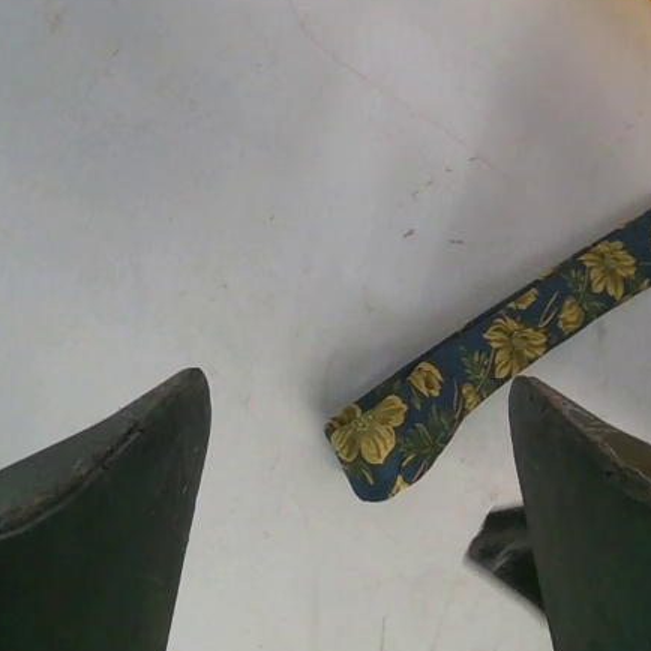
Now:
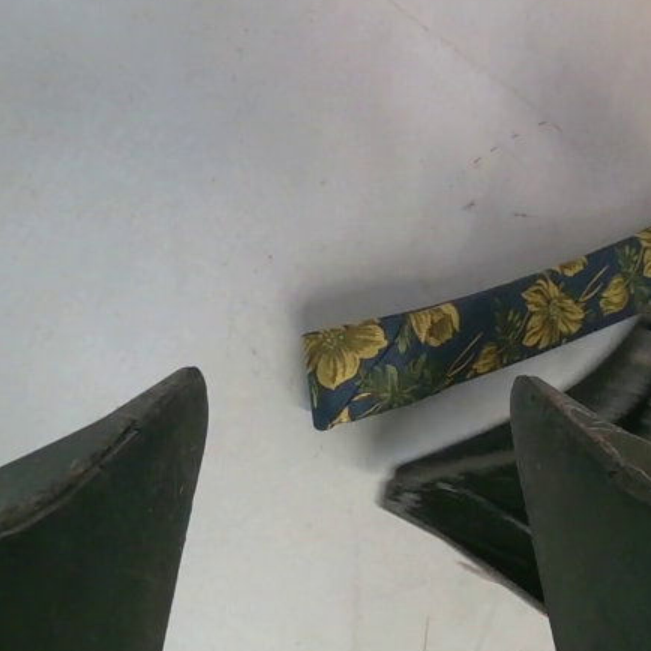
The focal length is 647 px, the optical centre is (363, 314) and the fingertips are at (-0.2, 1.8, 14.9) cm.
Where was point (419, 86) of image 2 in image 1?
[359, 129]
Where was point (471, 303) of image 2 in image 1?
[442, 355]
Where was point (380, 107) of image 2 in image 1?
[325, 150]
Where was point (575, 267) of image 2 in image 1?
[527, 300]
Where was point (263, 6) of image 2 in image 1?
[213, 62]
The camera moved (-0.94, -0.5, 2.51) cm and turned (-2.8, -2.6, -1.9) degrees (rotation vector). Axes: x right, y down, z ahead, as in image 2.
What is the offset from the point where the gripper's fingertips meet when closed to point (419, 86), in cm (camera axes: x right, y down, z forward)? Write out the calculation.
In image 1: (359, 129)
Lens distortion: small
With the camera's turn undone = (359, 129) rotated by (2.8, 2.6, 1.9) degrees = (395, 95)
Parallax in x = 395 - 419 = -24 px
Pixels from centre = 395 - 363 = 32 px
Depth = (focal length * move right - pixels from centre * move ahead) / parallax = (647 * (-0.94) - 32 * 2.51) / (-24) = (-608.18 - 80.32) / (-24) = -688.5 / (-24) = 28.7 cm
Right of the camera = (x - centre x) * depth / focal length = (419 - 363) * 28.7 / 647 = 2.5 cm
Down from the camera = (y - centre y) * depth / focal length = (86 - 314) * 28.7 / 647 = -10.1 cm
From the fingertips = (right, down, depth) - fingertips = (2.5, -10.1, 28.7) - (-0.2, 1.8, 14.9) = (2.7, -11.9, 13.8) cm
Between the fingers? no
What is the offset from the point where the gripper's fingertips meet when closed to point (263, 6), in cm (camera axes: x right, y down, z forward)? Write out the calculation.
In image 1: (213, 62)
Lens distortion: small
With the camera's turn undone = (213, 62) rotated by (2.8, 2.6, 1.9) degrees = (250, 23)
Parallax in y = 23 - 6 = 17 px
Pixels from centre = 23 - 314 = -291 px
Depth = (focal length * move down - pixels from centre * move ahead) / parallax = (647 * (-0.5) - (-291) * 2.51) / 17 = (-323.5 - (-730.41)) / 17 = 406.91 / 17 = 23.9 cm
Right of the camera = (x - centre x) * depth / focal length = (263 - 363) * 23.9 / 647 = -3.7 cm
Down from the camera = (y - centre y) * depth / focal length = (6 - 314) * 23.9 / 647 = -11.4 cm
From the fingertips = (right, down, depth) - fingertips = (-3.7, -11.4, 23.9) - (-0.2, 1.8, 14.9) = (-3.5, -13.2, 9.0) cm
Between the fingers? no
